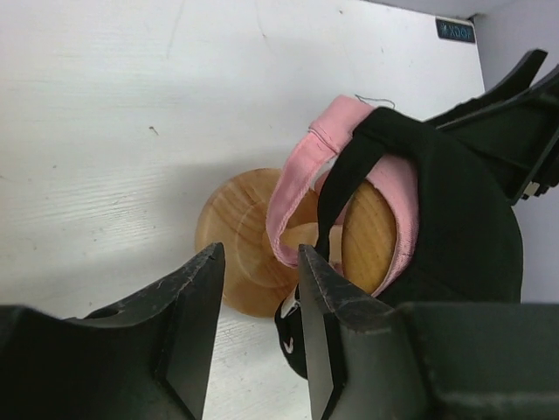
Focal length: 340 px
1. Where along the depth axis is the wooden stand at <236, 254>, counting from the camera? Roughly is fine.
Somewhere near 33 cm.
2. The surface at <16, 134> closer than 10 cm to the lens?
nope
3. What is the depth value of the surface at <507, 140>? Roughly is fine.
Somewhere near 22 cm.
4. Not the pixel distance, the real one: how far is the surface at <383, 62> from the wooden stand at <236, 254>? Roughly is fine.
My estimate is 35 cm.
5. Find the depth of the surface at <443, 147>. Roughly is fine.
Somewhere near 18 cm.
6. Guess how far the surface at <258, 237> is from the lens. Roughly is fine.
About 34 cm from the camera.
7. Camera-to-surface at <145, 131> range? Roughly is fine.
That's 32 cm.
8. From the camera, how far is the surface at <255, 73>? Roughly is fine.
The camera is 38 cm from the surface at <255, 73>.
